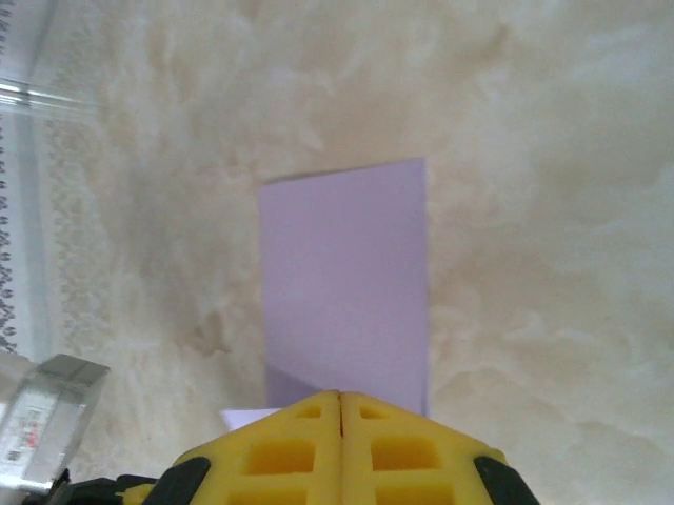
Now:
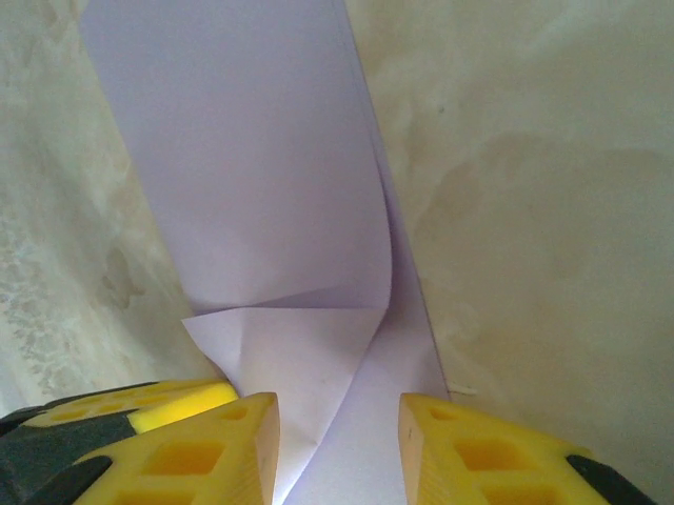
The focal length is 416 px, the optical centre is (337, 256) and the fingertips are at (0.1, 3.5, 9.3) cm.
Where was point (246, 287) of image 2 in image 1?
[317, 371]
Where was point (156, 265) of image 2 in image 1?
[248, 338]
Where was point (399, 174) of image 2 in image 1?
[433, 360]
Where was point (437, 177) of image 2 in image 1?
[452, 371]
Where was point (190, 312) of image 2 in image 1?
[263, 381]
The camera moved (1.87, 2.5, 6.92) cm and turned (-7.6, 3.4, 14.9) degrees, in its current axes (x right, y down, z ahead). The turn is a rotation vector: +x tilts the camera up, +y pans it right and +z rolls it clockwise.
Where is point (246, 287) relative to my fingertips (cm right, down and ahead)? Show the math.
In image 1: (317, 371)
Lens distortion: small
With the camera's turn undone = (317, 371) rotated by (7.6, -3.4, -14.9) degrees = (316, 319)
Parallax in x = 316 - 246 = 70 px
Pixels from centre = 316 - 337 = -21 px
Depth = (focal length * move right - pixels from centre * move ahead) / parallax = (416 * 1.87 - (-21) * 6.92) / 70 = (777.92 - (-145.32)) / 70 = 923.24 / 70 = 13.2 cm
Right of the camera = (x - centre x) * depth / focal length = (246 - 337) * 13.2 / 416 = -2.9 cm
Down from the camera = (y - centre y) * depth / focal length = (287 - 256) * 13.2 / 416 = 1.0 cm
From the fingertips = (right, down, depth) - fingertips = (-2.9, 1.0, 13.2) - (0.1, 3.5, 9.3) = (-3.0, -2.5, 3.9) cm
Would the fingertips close on that exact spot? no
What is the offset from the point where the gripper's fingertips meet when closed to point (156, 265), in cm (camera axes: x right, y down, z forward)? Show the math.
In image 1: (248, 338)
Lens distortion: small
With the camera's turn undone = (248, 338) rotated by (7.6, -3.4, -14.9) degrees = (241, 306)
Parallax in x = 241 - 156 = 85 px
Pixels from centre = 241 - 337 = -96 px
Depth = (focal length * move right - pixels from centre * move ahead) / parallax = (416 * 1.87 - (-96) * 6.92) / 85 = (777.92 - (-664.32)) / 85 = 1442.24 / 85 = 17.0 cm
Right of the camera = (x - centre x) * depth / focal length = (156 - 337) * 17.0 / 416 = -7.4 cm
Down from the camera = (y - centre y) * depth / focal length = (265 - 256) * 17.0 / 416 = 0.4 cm
From the fingertips = (right, down, depth) - fingertips = (-7.4, 0.4, 17.0) - (0.1, 3.5, 9.3) = (-7.5, -3.1, 7.7) cm
Would the fingertips close on that exact spot? no
